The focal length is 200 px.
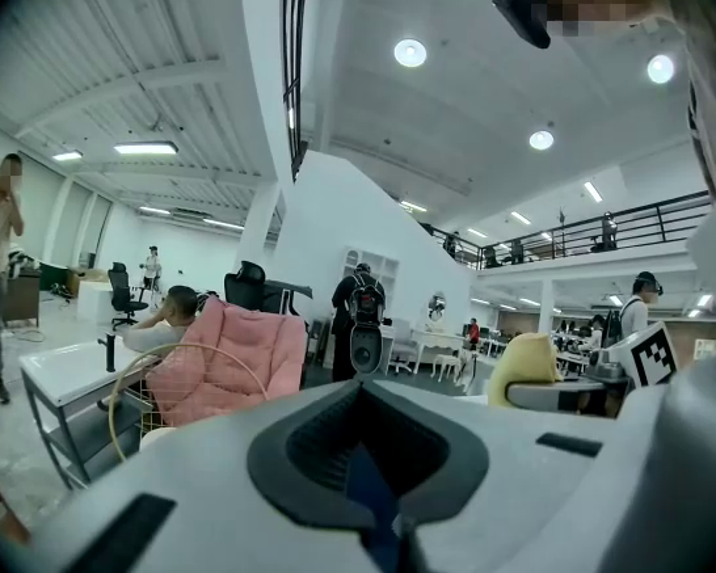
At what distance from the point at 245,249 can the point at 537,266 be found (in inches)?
248.50

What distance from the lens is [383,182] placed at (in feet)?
24.41

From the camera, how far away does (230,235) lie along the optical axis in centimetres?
478.7

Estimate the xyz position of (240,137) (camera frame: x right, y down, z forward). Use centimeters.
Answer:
(-132.5, -169.0, 170.6)

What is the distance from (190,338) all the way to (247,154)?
7.801 ft

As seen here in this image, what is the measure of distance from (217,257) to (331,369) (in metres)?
4.41

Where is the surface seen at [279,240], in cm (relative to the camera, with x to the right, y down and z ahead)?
(-127.2, -74.9, 304.3)

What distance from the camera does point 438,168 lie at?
597.3 cm

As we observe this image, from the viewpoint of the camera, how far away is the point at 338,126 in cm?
498.9

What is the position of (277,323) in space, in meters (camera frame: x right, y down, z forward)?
(-0.505, 0.231, 1.174)

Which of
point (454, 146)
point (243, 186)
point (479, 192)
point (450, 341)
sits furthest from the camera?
point (479, 192)

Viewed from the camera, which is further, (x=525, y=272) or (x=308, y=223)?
(x=525, y=272)

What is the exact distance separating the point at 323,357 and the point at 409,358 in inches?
61.50

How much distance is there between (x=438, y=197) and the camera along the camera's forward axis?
24.787ft

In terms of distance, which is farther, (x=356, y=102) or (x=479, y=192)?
(x=479, y=192)

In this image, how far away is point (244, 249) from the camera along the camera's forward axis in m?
2.17

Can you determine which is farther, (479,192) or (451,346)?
(479,192)

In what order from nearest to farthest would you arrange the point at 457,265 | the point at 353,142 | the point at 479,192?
the point at 457,265, the point at 353,142, the point at 479,192

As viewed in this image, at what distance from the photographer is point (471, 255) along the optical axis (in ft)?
20.92

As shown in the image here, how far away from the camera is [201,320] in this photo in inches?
36.85

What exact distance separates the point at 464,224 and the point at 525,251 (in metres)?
3.49

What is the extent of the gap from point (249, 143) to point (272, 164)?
1.367 ft

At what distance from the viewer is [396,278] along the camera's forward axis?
3402 millimetres
